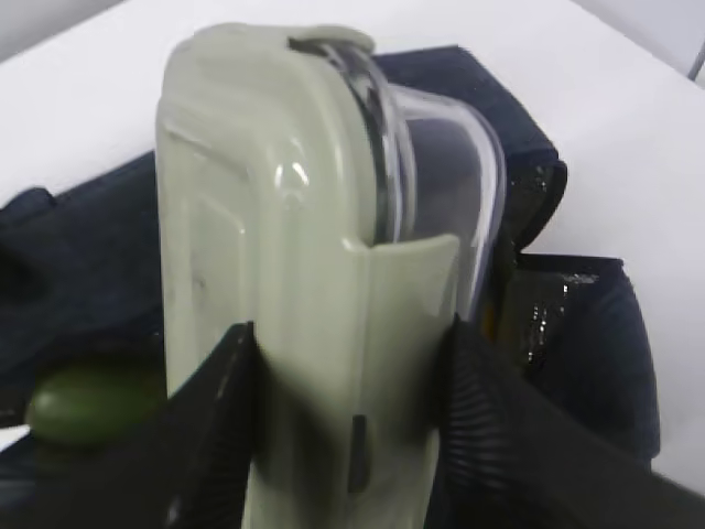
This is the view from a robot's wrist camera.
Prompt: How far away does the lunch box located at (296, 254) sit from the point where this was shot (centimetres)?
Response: 9.6 cm

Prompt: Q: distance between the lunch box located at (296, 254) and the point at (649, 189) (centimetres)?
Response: 33.2 cm

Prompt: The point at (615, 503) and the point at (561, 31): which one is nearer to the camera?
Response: the point at (615, 503)

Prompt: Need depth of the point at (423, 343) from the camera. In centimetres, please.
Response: 10.2 cm

